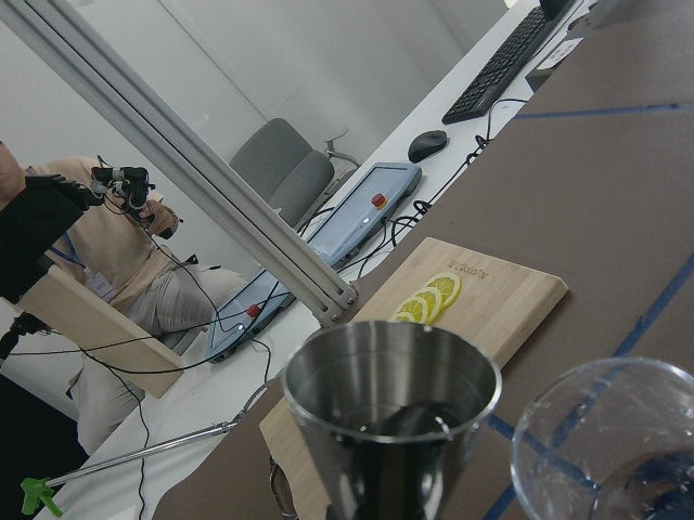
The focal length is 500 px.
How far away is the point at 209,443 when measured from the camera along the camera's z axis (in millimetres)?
946

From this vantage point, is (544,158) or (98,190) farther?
(98,190)

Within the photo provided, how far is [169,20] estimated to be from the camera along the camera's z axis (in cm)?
229.4

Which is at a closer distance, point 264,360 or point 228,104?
point 264,360

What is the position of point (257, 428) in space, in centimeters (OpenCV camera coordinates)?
(-11.8, 21.8, 66.4)

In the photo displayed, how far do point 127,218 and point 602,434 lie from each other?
1.71 meters

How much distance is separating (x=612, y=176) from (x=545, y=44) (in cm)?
77.4

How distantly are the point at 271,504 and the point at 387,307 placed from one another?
25.6 centimetres

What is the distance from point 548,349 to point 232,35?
240.6 cm

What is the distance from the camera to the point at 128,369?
1.22 metres

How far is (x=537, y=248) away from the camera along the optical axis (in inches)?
21.07

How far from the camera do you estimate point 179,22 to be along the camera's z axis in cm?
230.9

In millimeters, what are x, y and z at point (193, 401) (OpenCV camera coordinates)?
(-340, 306, 1114)

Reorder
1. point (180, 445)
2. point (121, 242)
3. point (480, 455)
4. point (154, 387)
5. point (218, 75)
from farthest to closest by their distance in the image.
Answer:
point (218, 75) > point (121, 242) > point (154, 387) > point (180, 445) > point (480, 455)

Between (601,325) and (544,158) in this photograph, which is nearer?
(601,325)

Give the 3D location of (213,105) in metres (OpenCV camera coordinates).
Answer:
(-0.651, -0.762, 2.441)

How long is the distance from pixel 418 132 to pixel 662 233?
0.94 meters

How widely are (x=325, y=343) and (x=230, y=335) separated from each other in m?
0.93

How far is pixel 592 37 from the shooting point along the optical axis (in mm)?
787

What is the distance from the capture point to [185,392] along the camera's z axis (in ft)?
3.85

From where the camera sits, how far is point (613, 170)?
54.0 cm

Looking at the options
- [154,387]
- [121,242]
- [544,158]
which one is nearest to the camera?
[544,158]

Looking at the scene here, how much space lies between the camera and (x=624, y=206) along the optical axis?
492 millimetres
